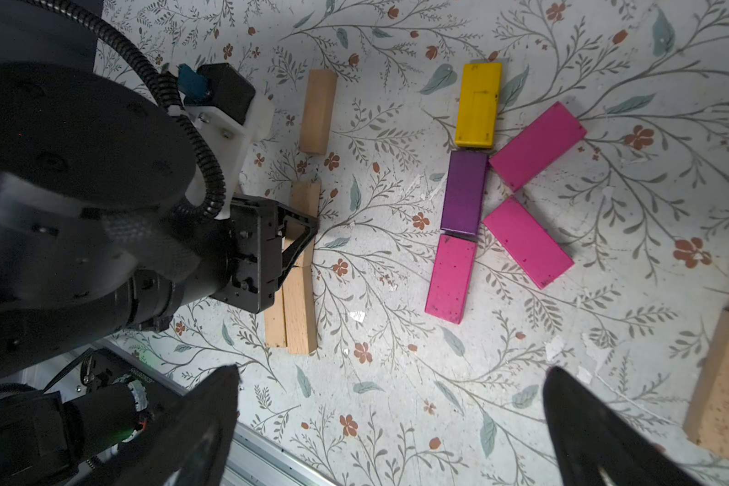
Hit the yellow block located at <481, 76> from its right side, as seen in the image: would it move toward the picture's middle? yes
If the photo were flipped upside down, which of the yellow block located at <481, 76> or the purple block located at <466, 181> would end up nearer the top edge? the purple block
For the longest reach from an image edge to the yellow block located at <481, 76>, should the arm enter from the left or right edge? left
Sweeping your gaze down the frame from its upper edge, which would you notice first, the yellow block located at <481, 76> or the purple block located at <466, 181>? the yellow block
